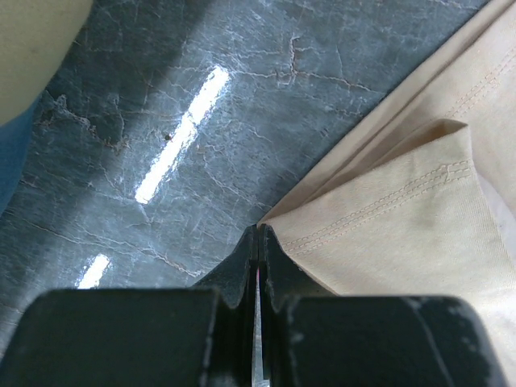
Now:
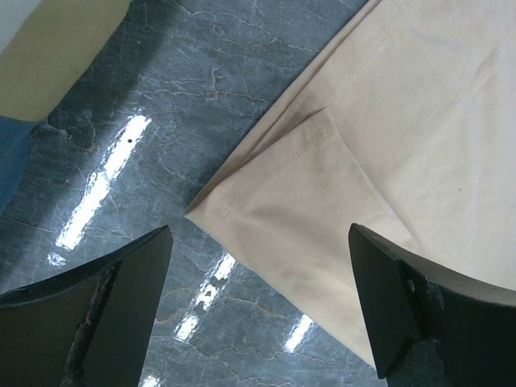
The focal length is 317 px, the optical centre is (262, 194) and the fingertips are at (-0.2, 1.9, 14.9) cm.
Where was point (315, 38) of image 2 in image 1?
out of view
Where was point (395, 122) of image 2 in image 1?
out of view
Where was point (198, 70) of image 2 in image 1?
[270, 38]
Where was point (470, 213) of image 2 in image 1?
out of view
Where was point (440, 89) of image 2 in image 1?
out of view
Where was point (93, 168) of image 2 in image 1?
[120, 169]
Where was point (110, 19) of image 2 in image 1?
out of view
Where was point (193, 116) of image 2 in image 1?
[256, 107]
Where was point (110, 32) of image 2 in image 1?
out of view
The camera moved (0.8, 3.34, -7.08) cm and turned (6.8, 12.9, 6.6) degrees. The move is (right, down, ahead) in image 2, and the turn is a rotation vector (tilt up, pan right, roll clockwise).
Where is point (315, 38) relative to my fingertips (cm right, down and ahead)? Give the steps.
Same point in image 1: out of view, so can't triangulate
Depth ≈ 22.7 cm
Right of the camera = (x − centre x) × depth / focal length = (315 − 262) × 22.7 / 317 = 3.8 cm
Down from the camera = (y − centre y) × depth / focal length = (38 − 194) × 22.7 / 317 = -11.2 cm
From the fingertips = (right, down, depth) − fingertips = (3.8, -11.2, 22.7) − (-0.2, 1.9, 14.9) = (4.0, -13.1, 7.8) cm
Between the fingers? no
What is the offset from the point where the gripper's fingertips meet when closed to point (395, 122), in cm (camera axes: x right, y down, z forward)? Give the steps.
Same point in image 1: out of view, so can't triangulate
Depth ≈ 25.6 cm
Right of the camera = (x − centre x) × depth / focal length = (395 − 262) × 25.6 / 317 = 10.7 cm
Down from the camera = (y − centre y) × depth / focal length = (122 − 194) × 25.6 / 317 = -5.8 cm
From the fingertips = (right, down, depth) − fingertips = (10.7, -5.8, 25.6) − (-0.2, 1.9, 14.9) = (10.9, -7.7, 10.7) cm
Between the fingers? no
